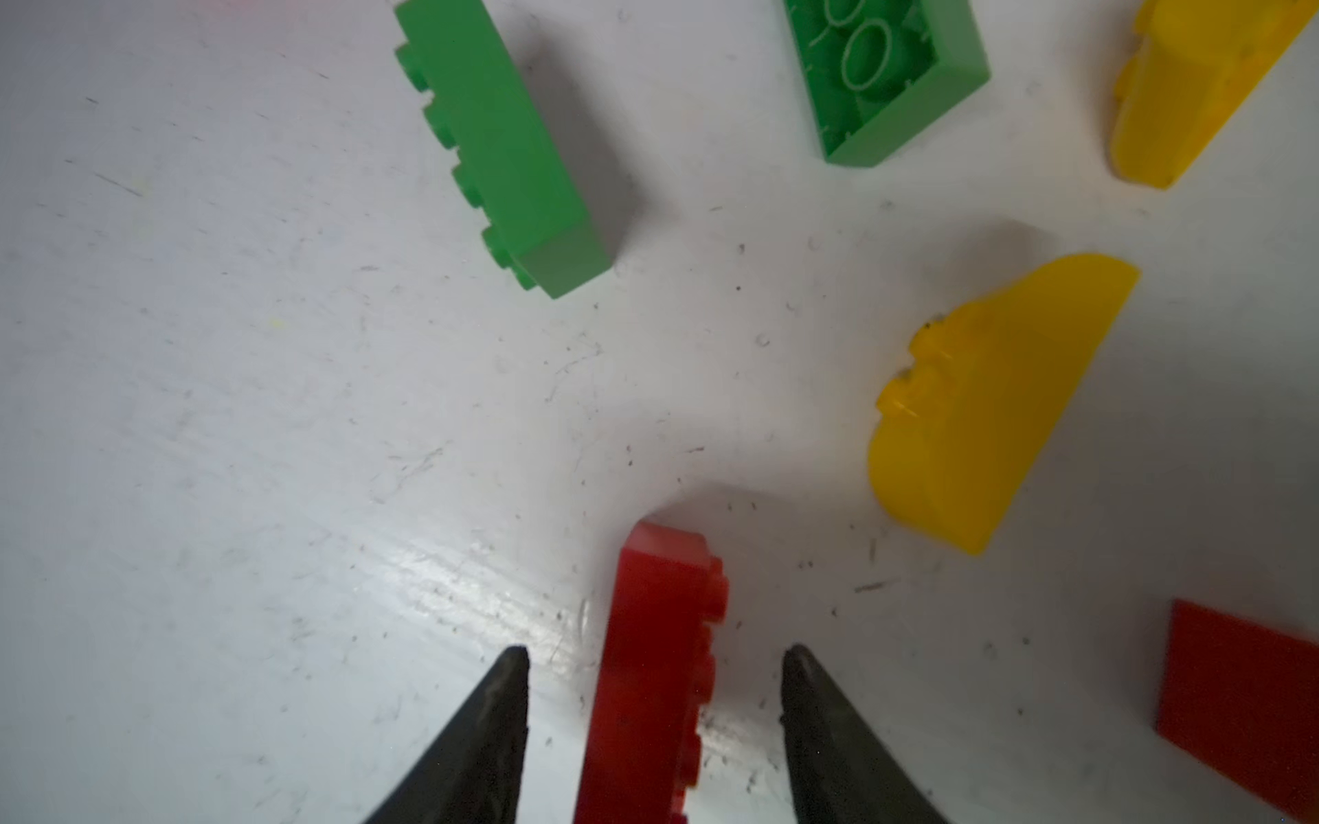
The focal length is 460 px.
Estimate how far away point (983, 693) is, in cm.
11.9
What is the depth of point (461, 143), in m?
0.10
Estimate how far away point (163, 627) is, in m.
0.13
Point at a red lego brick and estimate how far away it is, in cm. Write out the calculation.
Pixel: (670, 585)
Opposite edges: (600, 671), (712, 690)
Apparent span = sqrt((712 - 600)**2 + (690 - 671)**2) = 114 px
True span ~ 2.5 cm
Depth = focal length * true span / apparent span = 460 * 2.5 / 114 = 10.1 cm
